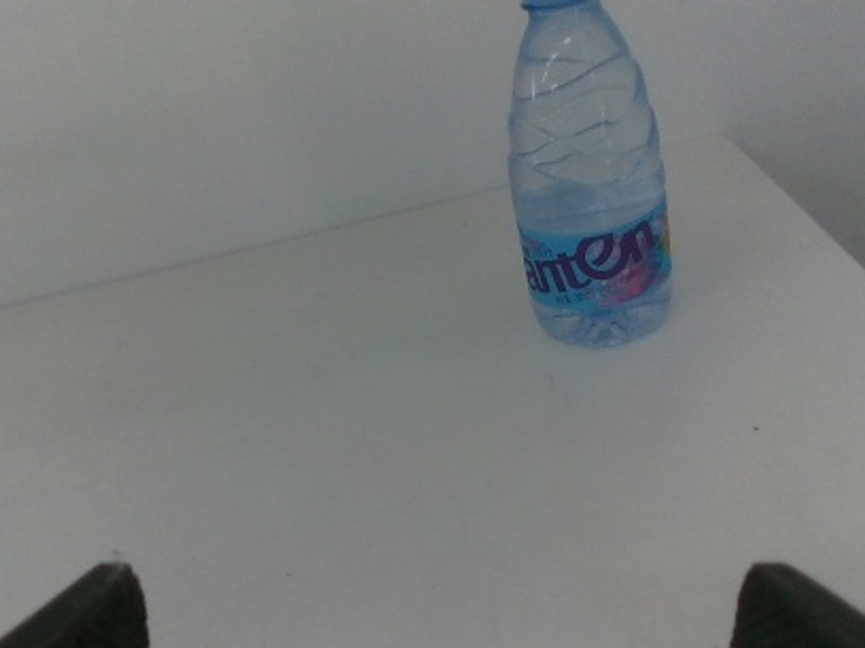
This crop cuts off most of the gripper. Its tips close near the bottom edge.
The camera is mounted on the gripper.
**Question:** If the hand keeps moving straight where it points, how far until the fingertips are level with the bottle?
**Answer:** 0.301 m

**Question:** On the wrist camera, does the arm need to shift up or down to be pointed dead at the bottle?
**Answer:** up

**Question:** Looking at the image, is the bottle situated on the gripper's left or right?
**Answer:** right

